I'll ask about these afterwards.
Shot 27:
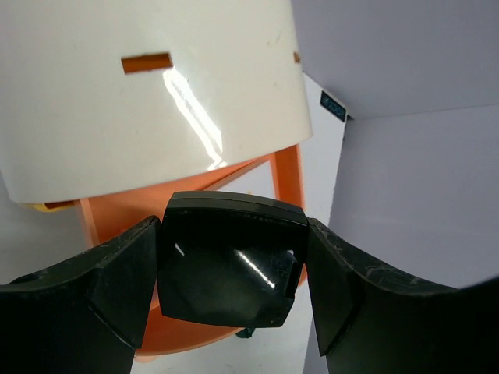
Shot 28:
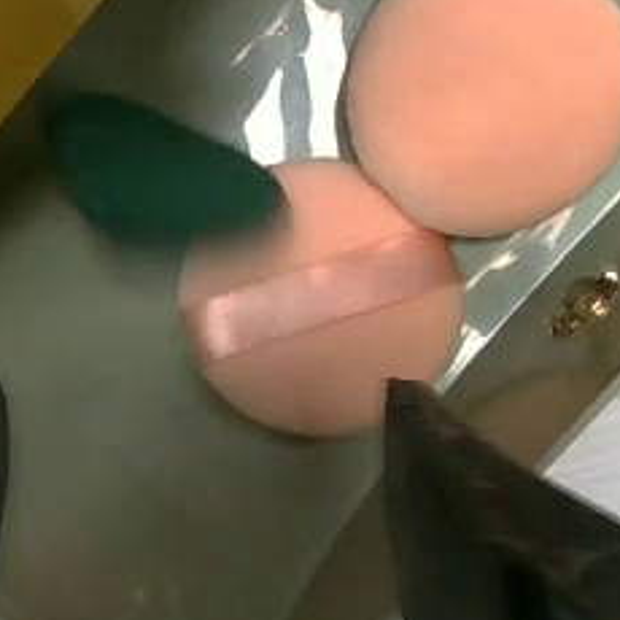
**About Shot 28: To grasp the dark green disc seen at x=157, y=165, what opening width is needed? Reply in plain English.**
The real-world width of the dark green disc seen at x=157, y=165 is close to 3.0 cm.

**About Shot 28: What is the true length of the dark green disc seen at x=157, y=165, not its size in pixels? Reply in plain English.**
A ruler laid along the dark green disc seen at x=157, y=165 would read about 5.2 cm.

